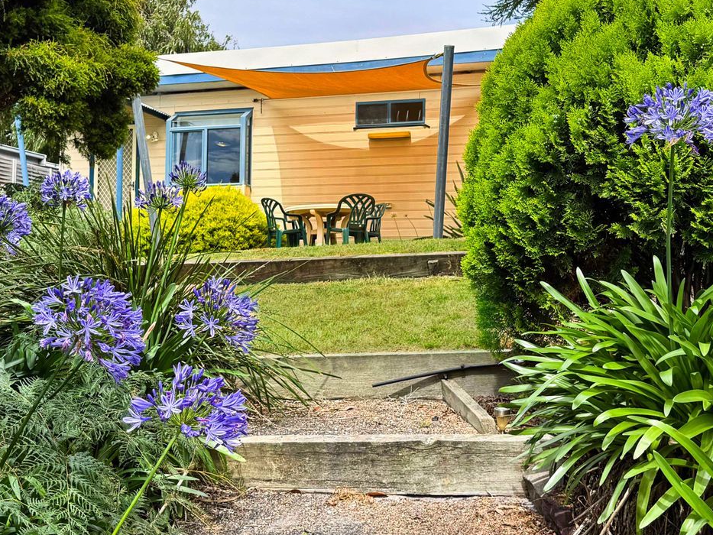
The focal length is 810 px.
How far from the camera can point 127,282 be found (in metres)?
3.68

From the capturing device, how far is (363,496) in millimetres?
3220

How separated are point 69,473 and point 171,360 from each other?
112cm

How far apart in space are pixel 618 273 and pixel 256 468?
184cm

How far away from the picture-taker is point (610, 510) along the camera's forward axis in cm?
252

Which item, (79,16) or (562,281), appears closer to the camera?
(562,281)

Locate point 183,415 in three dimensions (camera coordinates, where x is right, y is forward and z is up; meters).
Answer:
(-0.48, 2.22, -0.41)

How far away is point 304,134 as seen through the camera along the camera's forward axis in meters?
13.7

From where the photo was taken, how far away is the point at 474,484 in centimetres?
323

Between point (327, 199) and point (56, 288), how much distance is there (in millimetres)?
11340

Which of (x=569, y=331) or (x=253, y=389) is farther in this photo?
(x=253, y=389)

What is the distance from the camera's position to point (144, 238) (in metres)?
3.97

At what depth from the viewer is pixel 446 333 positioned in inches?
199

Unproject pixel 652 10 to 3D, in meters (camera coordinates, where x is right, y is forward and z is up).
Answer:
(1.27, 3.56, 1.12)

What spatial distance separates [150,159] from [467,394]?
1158 cm

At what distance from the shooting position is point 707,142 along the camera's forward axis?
134 inches

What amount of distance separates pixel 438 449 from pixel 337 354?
5.04ft

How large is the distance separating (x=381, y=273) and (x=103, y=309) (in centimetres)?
466

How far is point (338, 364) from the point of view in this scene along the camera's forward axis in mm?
4579

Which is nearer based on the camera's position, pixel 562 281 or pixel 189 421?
pixel 189 421

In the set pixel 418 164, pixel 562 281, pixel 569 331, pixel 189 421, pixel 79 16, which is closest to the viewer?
pixel 189 421

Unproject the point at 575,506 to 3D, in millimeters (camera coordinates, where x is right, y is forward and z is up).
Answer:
(727, 2842, -797)

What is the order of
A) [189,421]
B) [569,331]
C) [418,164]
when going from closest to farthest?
1. [189,421]
2. [569,331]
3. [418,164]
